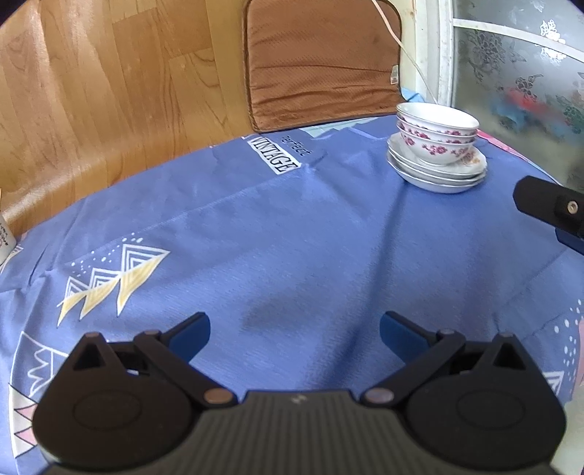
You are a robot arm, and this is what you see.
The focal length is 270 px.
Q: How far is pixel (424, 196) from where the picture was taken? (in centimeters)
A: roughly 25.1 centimeters
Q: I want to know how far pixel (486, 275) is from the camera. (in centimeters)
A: roughly 17.3 centimeters
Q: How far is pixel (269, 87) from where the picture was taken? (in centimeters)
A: roughly 46.5 centimeters
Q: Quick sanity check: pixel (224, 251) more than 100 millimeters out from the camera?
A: yes
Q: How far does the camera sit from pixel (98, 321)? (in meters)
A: roughly 0.177 meters
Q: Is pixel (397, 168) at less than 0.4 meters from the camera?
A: yes
